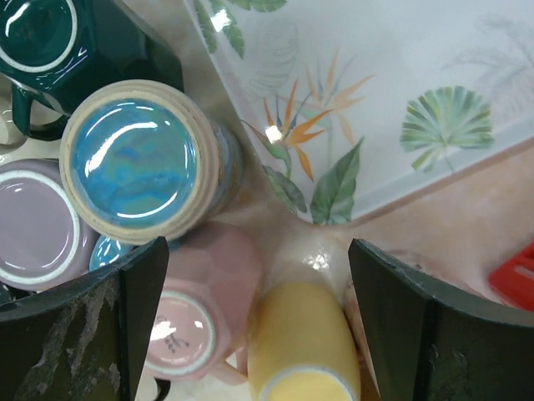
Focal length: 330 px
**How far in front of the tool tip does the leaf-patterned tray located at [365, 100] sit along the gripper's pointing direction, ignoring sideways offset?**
Only counting the approach direction, the leaf-patterned tray is forward of the fingertip plane by 0.145 meters.

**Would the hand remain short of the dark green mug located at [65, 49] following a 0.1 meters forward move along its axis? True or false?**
false

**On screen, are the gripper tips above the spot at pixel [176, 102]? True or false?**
False.

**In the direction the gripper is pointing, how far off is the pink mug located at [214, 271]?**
Depth-wise, along the approach, the pink mug located at [214, 271] lies in front of the fingers by 0.008 meters.

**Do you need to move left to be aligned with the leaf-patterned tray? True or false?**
false

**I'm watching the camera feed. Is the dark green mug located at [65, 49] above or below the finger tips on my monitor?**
The dark green mug located at [65, 49] appears above the finger tips in the image.

